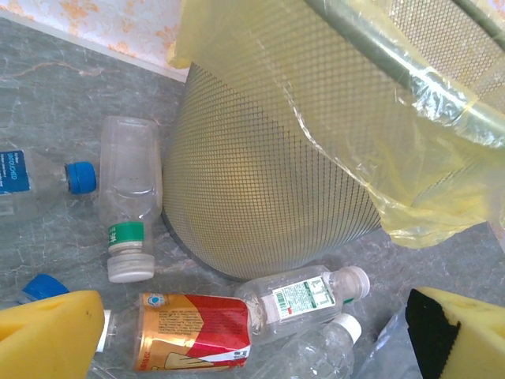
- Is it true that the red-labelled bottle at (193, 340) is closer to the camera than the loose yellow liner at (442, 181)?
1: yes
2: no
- 2
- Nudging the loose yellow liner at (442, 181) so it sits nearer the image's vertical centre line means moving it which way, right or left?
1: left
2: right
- 1
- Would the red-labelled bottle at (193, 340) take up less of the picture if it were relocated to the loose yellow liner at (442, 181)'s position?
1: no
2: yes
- 1
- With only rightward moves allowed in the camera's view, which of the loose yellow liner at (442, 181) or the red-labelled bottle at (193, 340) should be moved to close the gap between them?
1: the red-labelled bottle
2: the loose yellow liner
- 1
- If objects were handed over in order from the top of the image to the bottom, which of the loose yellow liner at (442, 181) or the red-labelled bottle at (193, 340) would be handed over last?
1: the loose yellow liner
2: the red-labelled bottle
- 2
